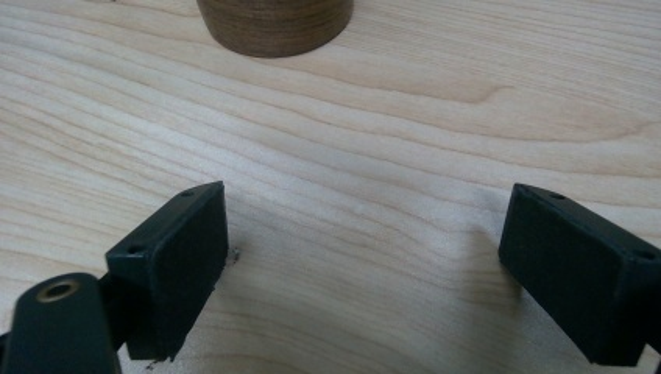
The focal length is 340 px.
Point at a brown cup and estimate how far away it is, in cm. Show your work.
Pixel: (262, 27)
Endpoints: (209, 28), (342, 28)
Apparent size = 342 - 209 = 133 px
True size ≈ 5.4 cm
Distance = focal length * true size / apparent size = 340 * 5.4 / 133 = 13.8 cm
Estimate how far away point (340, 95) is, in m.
0.13
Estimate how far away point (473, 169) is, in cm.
11.4
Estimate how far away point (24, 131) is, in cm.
12.4
